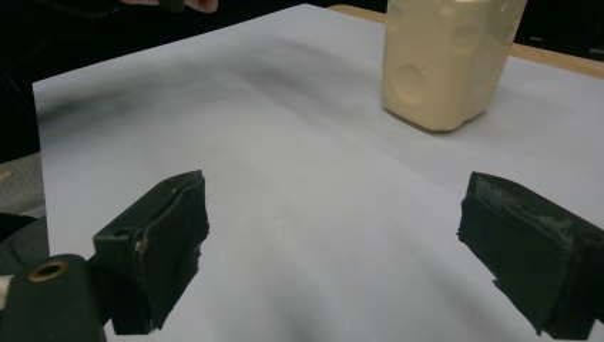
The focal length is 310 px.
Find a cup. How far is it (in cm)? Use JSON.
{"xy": [446, 60], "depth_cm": 22.5}
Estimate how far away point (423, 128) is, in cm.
28.2
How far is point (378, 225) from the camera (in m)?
0.206
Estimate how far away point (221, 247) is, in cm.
20.5
